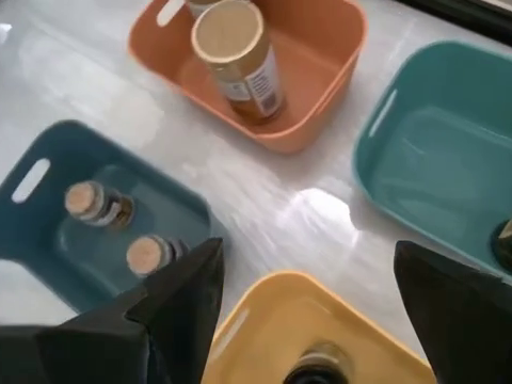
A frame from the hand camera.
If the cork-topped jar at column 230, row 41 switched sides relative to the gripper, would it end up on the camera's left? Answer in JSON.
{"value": "no"}
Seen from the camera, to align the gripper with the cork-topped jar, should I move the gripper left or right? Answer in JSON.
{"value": "left"}
